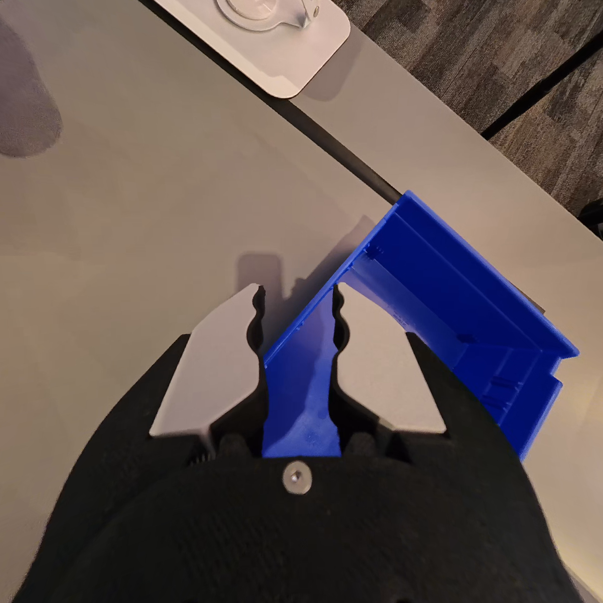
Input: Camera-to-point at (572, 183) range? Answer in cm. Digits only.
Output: 134.1
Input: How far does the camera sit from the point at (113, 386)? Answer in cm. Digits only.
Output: 24.8
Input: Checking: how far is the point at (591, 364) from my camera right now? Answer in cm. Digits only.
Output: 35.4
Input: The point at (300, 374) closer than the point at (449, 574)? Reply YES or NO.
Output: NO
